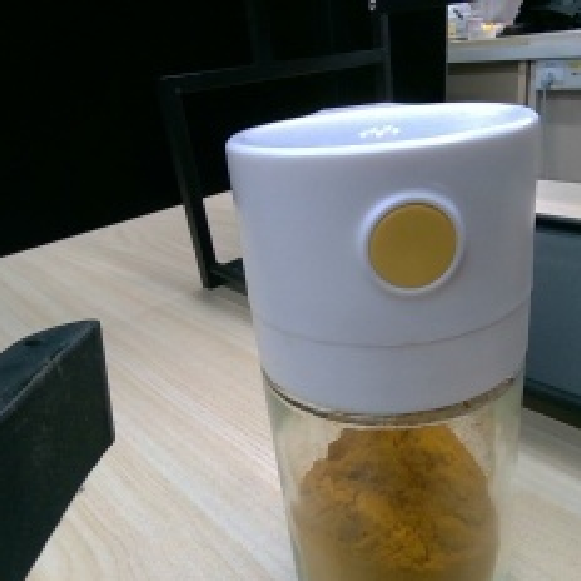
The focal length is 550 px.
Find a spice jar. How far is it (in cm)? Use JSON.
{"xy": [384, 189], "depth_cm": 8.3}
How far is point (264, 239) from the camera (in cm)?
9.6
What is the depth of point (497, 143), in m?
0.085
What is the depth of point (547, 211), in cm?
46.7
